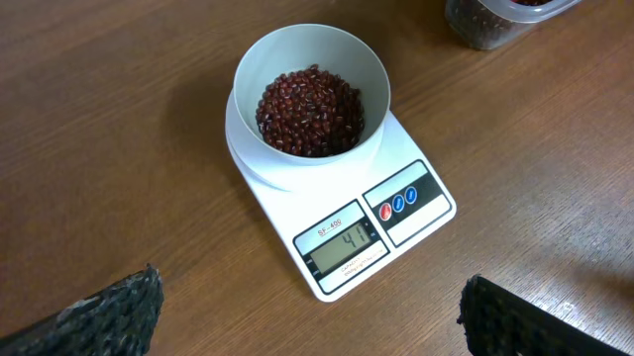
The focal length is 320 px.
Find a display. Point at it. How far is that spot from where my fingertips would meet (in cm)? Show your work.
Where the fingertips would meet: at (314, 292), depth ≈ 9.5 cm
Display: at (349, 242), depth ≈ 27.7 cm
Ahead = object depth − fingertip depth = 27.7 − 9.5 = 18.2 cm
Right of the fingertips ≈ 2.8 cm
Down from the fingertips ≈ 2.2 cm
Total distance = √(ahead² + right² + down²) = √(18.2² + 2.8² + 2.2²) = 18.5 cm
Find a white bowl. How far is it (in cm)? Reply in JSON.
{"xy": [300, 45], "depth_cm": 27.6}
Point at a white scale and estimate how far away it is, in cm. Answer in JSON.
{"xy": [355, 208], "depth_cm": 28.4}
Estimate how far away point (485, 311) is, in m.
0.086
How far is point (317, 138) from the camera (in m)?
0.272
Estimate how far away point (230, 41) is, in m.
0.358
